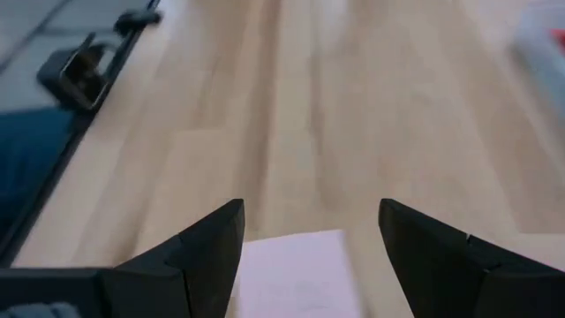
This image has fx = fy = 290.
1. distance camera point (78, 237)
0.220 m.
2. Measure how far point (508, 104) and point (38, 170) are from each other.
0.450 m.
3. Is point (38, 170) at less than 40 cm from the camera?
Yes.
